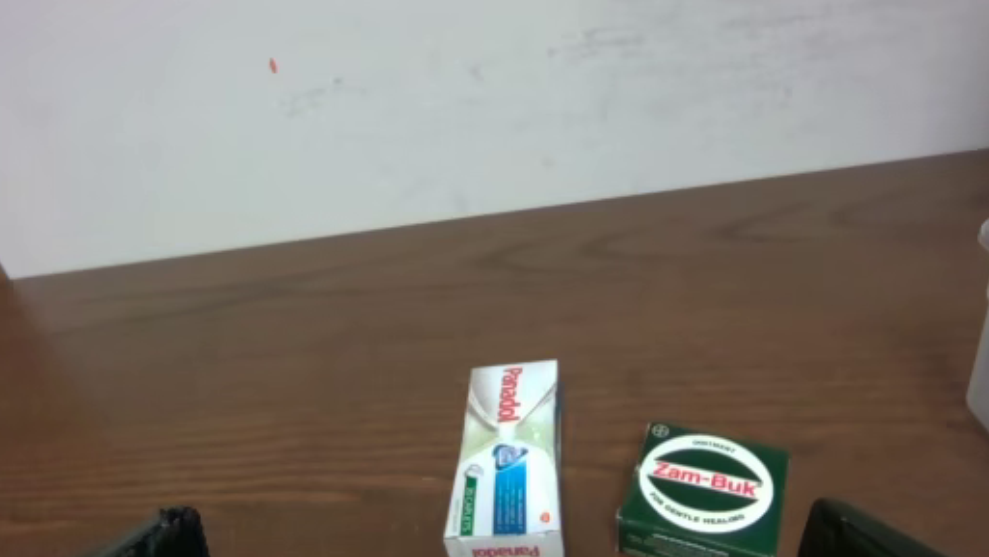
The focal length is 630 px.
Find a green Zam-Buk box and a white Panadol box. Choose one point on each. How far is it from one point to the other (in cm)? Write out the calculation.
Green Zam-Buk box: at (704, 498), depth ≈ 26.4 cm
White Panadol box: at (504, 525), depth ≈ 26.8 cm
Gap in the image plane ≈ 8.6 cm
Depth gap = 26.8 − 26.4 = 0.4 cm
Distance = √(gap in the image plane² + depth gap²) = √(8.6² + 0.4²) = 8.6 cm
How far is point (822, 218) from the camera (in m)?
0.507
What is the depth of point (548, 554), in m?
0.268
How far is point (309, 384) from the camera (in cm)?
42.0
